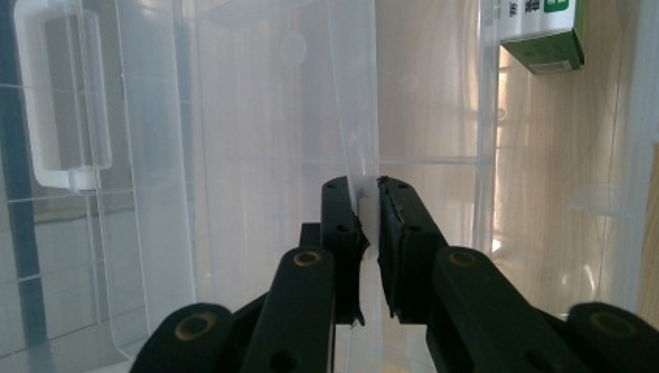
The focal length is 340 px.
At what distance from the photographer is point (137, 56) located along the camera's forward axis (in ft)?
0.77

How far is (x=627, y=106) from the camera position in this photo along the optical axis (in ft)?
0.64

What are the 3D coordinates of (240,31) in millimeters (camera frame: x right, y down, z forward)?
(-55, -94, 205)

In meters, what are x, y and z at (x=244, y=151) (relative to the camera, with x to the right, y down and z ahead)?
(-0.054, -0.022, 0.213)

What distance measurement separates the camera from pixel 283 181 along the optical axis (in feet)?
0.66

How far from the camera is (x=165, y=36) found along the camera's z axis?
8.97 inches

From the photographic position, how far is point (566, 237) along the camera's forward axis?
22.0 cm

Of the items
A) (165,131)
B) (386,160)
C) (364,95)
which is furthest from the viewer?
(386,160)

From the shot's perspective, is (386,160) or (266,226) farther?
(386,160)

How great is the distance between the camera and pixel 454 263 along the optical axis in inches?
2.80

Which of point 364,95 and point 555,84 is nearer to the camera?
point 364,95

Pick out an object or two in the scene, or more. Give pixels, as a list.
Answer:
- thin clear wall (369,156)

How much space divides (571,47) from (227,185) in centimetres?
20.3

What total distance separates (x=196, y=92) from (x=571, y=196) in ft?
0.83

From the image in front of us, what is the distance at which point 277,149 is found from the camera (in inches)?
7.92

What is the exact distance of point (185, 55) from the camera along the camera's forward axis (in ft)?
0.73

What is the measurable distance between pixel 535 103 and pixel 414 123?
0.277ft

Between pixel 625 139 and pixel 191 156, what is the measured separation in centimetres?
27.1
